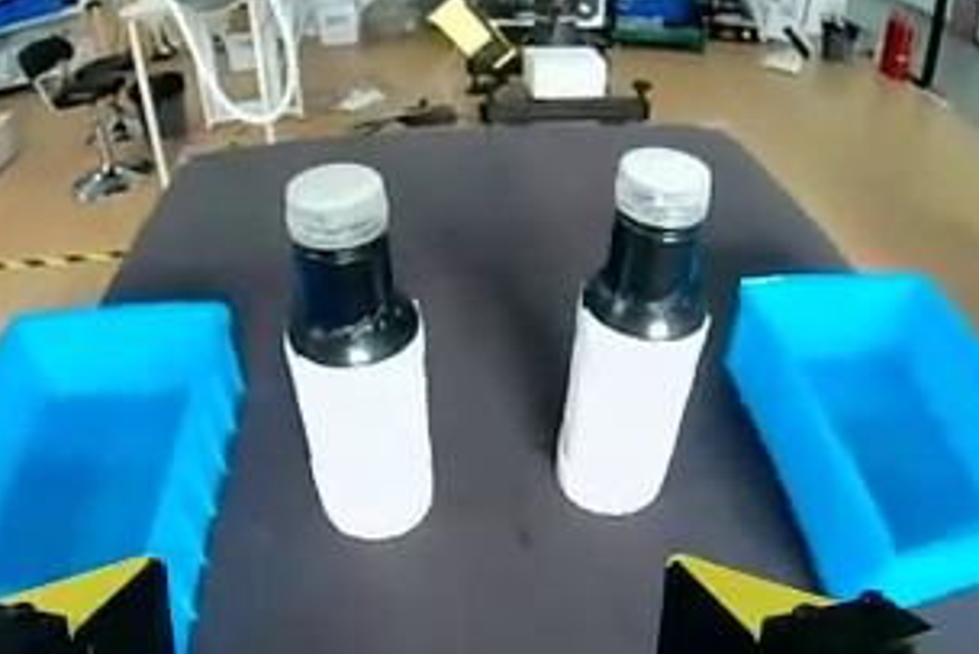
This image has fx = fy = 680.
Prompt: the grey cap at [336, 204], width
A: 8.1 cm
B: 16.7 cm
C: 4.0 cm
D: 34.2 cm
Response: C

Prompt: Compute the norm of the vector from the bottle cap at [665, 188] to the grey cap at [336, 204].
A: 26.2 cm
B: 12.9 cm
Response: B

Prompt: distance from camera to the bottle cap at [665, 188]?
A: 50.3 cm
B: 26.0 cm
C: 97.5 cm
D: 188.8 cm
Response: B

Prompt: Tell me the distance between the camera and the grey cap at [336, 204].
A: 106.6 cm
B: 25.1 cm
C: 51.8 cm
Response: B

